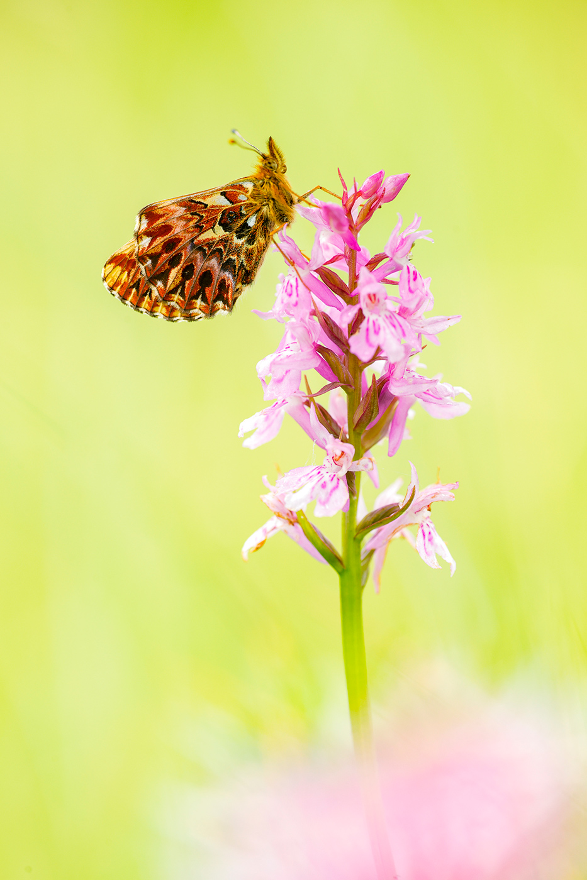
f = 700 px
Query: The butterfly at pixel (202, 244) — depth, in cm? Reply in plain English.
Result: Seen from the camera, the butterfly at pixel (202, 244) lies at a depth of 8.7 cm.
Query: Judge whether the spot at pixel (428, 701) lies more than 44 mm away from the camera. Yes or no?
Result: yes
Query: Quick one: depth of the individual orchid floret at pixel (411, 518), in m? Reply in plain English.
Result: The range from the camera to the individual orchid floret at pixel (411, 518) is 0.072 m.
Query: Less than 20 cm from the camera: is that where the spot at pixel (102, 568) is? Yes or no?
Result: yes
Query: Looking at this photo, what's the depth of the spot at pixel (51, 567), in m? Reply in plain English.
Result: From the viewpoint of this photo, the spot at pixel (51, 567) is 0.120 m away.
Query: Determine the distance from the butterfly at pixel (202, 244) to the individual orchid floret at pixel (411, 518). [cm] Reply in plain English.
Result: distance from the butterfly at pixel (202, 244) to the individual orchid floret at pixel (411, 518) is roughly 4.3 cm
